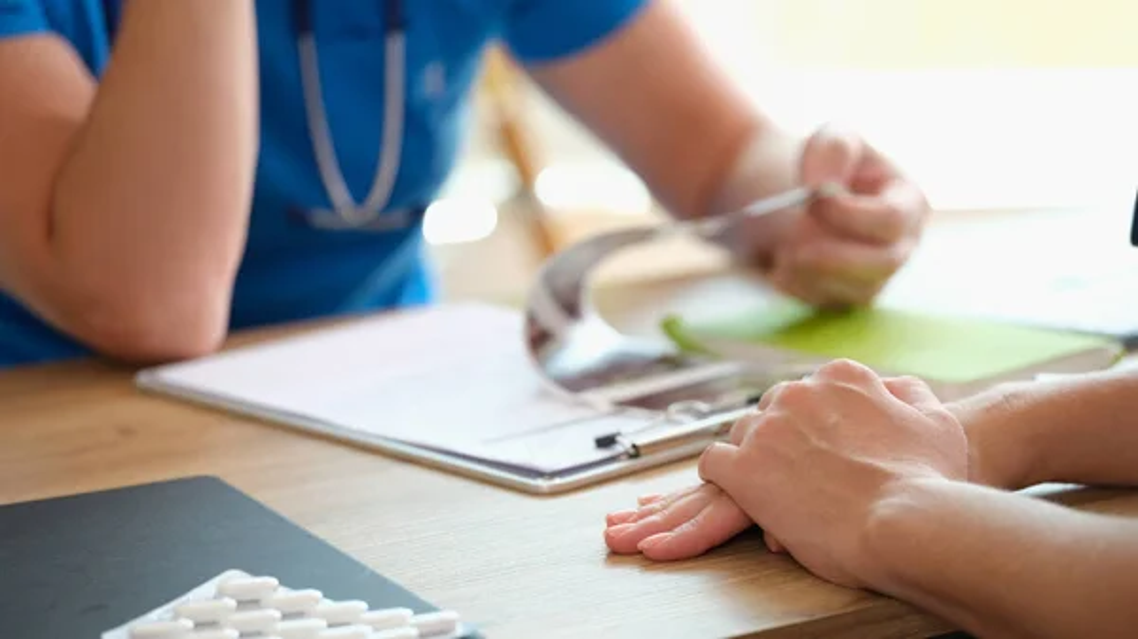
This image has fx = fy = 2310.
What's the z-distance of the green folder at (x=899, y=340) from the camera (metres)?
Its depth is about 1.38 m.
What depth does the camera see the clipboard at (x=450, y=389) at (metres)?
Around 1.35 m.
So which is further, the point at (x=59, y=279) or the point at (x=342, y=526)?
The point at (x=59, y=279), I'd say.
